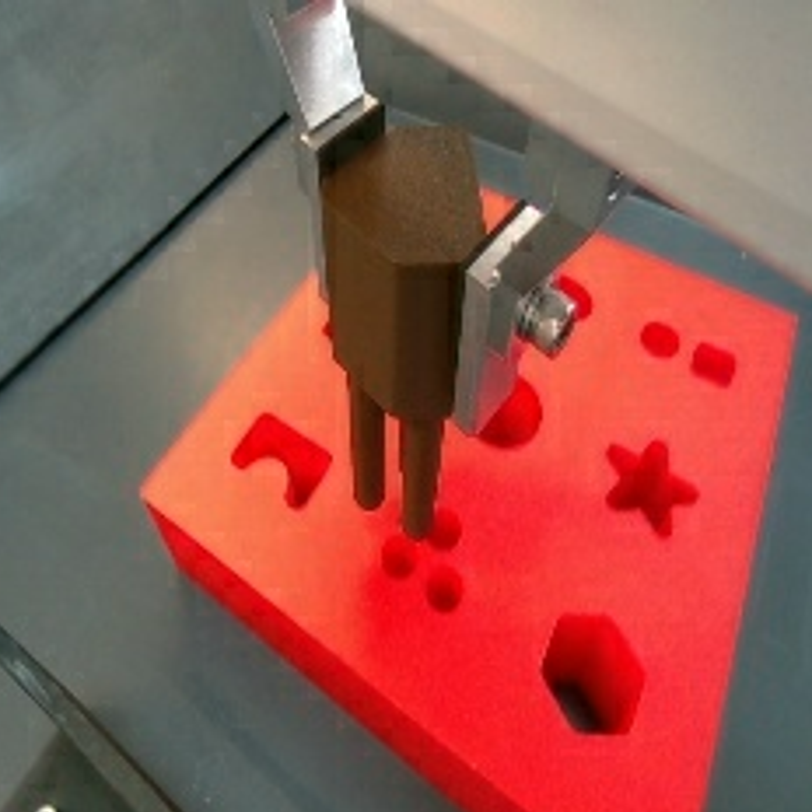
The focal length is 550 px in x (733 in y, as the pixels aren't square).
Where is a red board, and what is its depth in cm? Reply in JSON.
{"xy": [596, 551], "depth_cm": 21.3}
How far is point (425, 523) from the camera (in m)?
0.191
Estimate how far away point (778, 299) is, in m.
0.345
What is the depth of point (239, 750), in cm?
23.1
